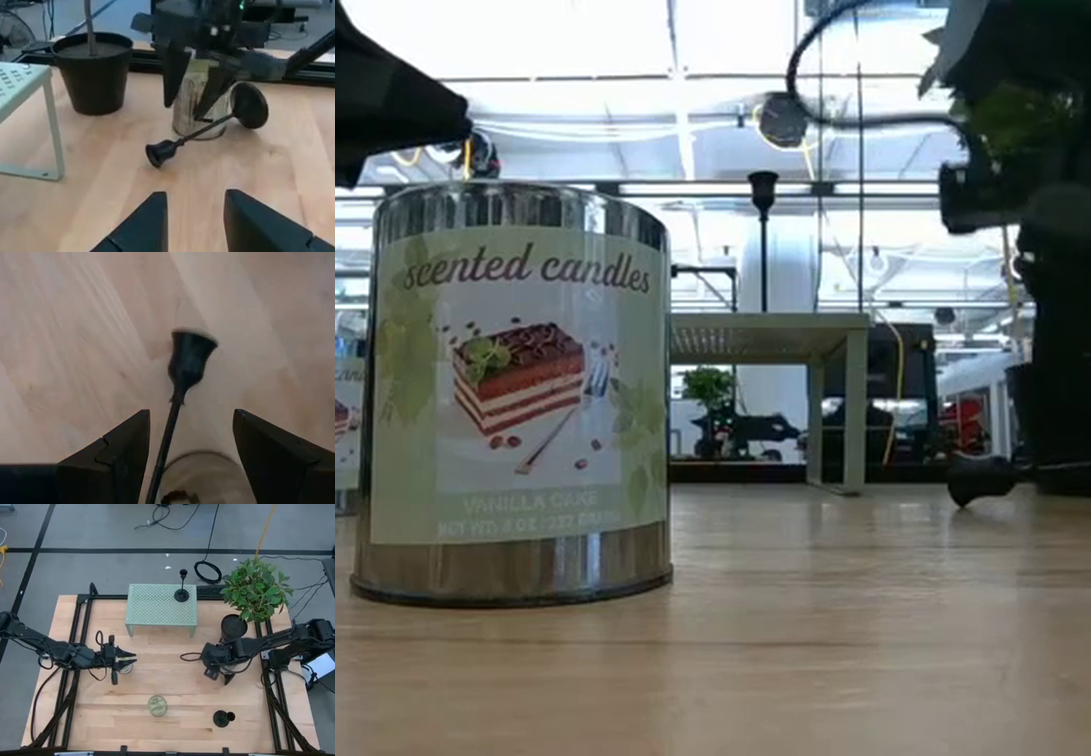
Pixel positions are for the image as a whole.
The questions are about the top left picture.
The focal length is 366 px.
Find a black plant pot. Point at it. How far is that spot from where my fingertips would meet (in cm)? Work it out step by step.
Where the fingertips would meet: at (192, 202), depth ≈ 11.0 cm
Black plant pot: at (92, 75), depth ≈ 51.2 cm
Ahead = object depth − fingertip depth = 51.2 − 11.0 = 40.2 cm
Right of the fingertips ≈ -10.2 cm
Down from the fingertips ≈ -10.8 cm
Distance = √(ahead² + right² + down²) = √(40.2² + (-10.2)² + (-10.8)²) = 42.9 cm
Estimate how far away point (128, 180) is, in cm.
43.3
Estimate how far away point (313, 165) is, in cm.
45.6
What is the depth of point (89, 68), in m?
0.50
